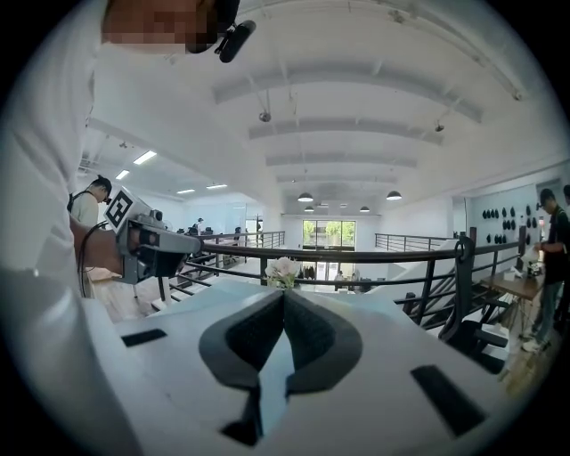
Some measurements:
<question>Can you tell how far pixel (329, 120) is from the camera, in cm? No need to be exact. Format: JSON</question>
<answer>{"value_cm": 271}</answer>
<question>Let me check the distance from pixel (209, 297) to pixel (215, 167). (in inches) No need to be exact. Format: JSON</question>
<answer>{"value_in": 99}</answer>
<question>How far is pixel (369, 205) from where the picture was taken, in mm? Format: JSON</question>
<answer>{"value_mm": 6345}</answer>
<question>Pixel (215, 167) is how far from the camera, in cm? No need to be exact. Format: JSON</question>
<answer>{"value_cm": 241}</answer>
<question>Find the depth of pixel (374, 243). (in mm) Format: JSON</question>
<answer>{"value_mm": 6433}</answer>
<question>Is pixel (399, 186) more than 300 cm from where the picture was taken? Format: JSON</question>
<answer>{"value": true}</answer>
